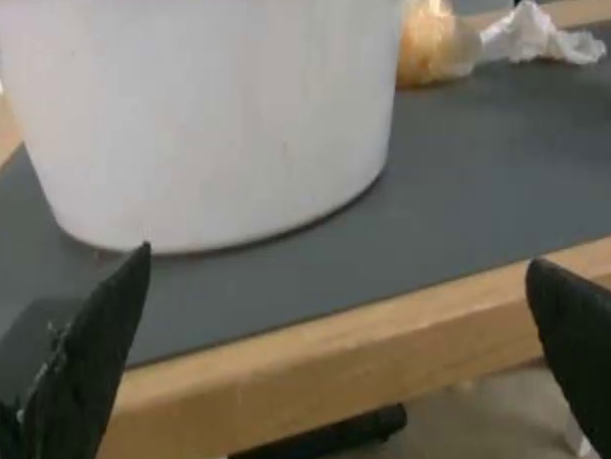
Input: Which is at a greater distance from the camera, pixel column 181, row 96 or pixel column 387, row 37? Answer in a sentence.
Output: Ranking pixel column 181, row 96 and pixel column 387, row 37 by depth, the farther comes out as pixel column 387, row 37.
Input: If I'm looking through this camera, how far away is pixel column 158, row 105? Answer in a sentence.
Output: The photo places pixel column 158, row 105 at a depth of 18.3 centimeters.
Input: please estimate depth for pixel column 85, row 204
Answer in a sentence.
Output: From the lens, pixel column 85, row 204 is about 21.3 centimeters away.
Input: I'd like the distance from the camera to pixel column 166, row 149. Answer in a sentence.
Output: Relative to the camera, pixel column 166, row 149 sits at a depth of 19.1 centimeters.
